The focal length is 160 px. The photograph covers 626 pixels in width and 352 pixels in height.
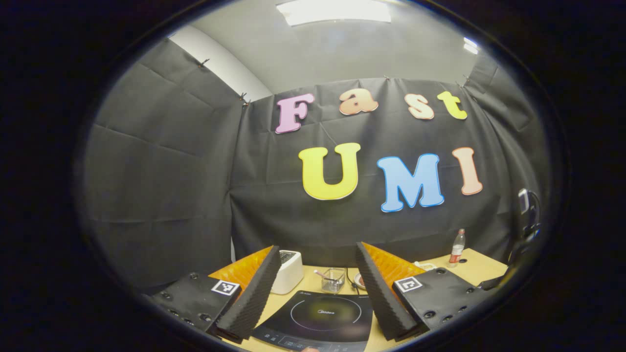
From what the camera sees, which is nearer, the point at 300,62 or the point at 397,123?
the point at 397,123

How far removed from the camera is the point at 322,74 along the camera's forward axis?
2188mm

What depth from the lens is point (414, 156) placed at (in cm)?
75.8

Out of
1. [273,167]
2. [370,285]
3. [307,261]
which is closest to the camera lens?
[370,285]

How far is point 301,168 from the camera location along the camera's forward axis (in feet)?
3.024

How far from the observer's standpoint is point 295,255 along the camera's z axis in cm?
64.4

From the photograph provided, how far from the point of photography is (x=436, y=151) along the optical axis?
0.715 metres

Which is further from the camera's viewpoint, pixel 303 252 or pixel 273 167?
pixel 273 167

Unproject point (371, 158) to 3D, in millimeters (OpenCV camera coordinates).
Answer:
(324, -130, 825)

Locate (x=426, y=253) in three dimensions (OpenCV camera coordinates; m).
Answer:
(0.625, 0.467, 0.605)

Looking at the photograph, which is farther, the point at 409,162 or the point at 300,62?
the point at 300,62

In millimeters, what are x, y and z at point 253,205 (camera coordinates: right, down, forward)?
(-387, 191, 950)

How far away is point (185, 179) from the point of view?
658 millimetres

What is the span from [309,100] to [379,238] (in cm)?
113.9

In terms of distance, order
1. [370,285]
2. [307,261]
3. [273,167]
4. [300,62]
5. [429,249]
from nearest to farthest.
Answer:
[370,285] → [429,249] → [307,261] → [273,167] → [300,62]

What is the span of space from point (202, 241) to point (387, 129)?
132.4 centimetres

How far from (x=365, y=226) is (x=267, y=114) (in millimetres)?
1144

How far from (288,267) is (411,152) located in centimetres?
91.1

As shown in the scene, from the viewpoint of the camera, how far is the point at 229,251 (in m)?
0.816

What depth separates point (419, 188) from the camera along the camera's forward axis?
711mm

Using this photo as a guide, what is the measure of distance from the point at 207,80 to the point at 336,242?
62.83 inches

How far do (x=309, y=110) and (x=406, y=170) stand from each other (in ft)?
2.599

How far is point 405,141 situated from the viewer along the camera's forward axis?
0.787 m
